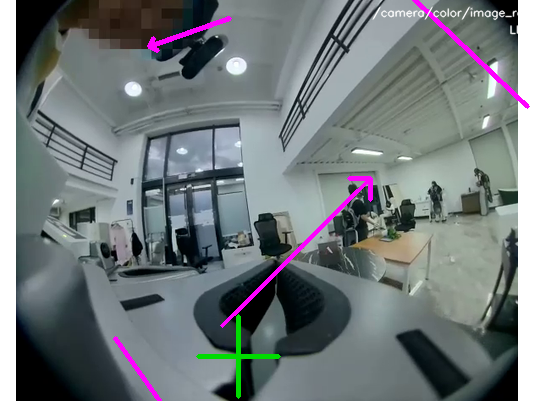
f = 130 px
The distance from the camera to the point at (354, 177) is 468 centimeters.
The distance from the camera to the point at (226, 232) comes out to 375 centimeters.
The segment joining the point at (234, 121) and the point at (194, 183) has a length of 252 centimeters.
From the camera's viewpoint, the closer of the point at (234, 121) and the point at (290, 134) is the point at (290, 134).
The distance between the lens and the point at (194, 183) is 379 centimeters.
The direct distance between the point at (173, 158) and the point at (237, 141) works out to 227 centimeters.
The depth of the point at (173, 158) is 374 centimeters.
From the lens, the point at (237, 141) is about 412 centimeters away.
